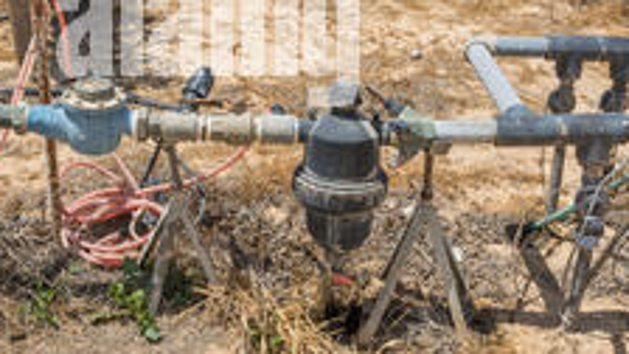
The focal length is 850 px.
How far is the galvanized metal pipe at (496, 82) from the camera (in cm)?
343.0
